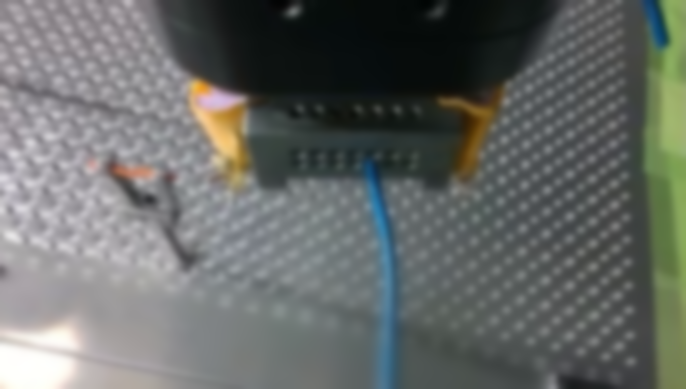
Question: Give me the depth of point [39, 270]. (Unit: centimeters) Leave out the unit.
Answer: 42.4

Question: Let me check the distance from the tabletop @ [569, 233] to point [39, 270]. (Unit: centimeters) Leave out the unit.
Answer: 41.3

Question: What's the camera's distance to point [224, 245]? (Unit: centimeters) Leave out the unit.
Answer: 44.5

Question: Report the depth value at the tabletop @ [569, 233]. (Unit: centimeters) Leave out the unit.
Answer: 48.0

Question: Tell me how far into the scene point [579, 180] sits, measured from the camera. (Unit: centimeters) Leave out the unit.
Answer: 50.1

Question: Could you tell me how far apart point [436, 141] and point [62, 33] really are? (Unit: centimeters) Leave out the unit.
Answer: 48.5

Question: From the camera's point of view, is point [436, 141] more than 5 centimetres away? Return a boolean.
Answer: True

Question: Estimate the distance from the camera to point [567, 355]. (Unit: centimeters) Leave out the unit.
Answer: 44.0

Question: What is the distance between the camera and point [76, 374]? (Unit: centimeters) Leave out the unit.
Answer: 40.0

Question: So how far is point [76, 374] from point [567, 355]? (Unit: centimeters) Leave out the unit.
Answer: 35.5

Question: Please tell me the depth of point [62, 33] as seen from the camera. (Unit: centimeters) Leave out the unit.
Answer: 50.2

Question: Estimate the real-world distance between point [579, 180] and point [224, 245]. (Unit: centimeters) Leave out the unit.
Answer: 30.7

